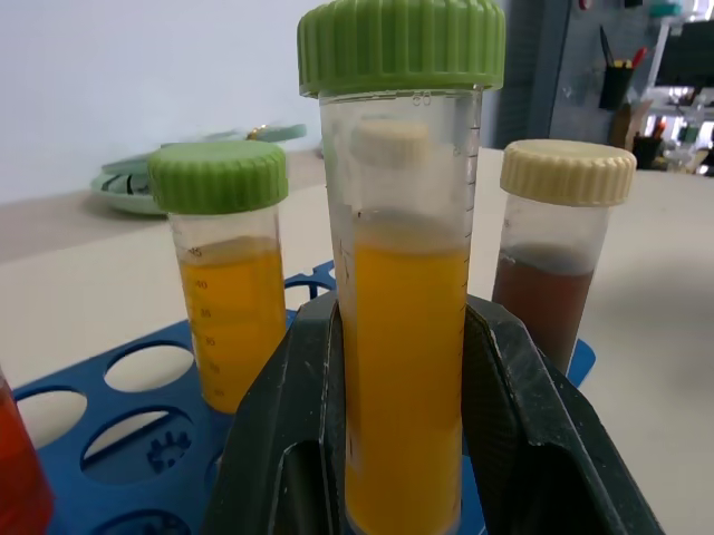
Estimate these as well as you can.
**Question:** What's the 3D distance the point at <345, 246> to the point at <445, 470>?
**Answer:** It's about 4.9 centimetres.

**Question:** Camera-to-point at <174, 130> range?
**Answer:** About 58.9 centimetres.

**Question:** please estimate depth for the point at <540, 280>
**Answer:** Somewhere near 12.5 centimetres.

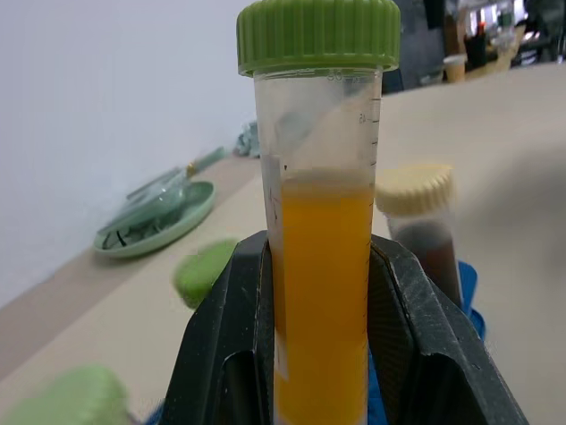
**Question:** What's the 3D distance the point at <315, 315> to the point at <179, 184>?
**Answer:** It's about 46.3 centimetres.

**Question:** Camera-to-point at <287, 301> range?
**Answer:** About 8.1 centimetres.

**Question:** please estimate depth for the point at <204, 173>
**Answer:** Somewhere near 73.3 centimetres.

